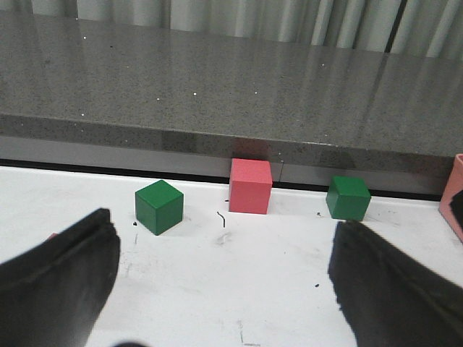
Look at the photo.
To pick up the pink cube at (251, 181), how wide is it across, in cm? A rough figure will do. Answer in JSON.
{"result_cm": 6}
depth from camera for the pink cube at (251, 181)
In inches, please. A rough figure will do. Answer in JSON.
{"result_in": 20}
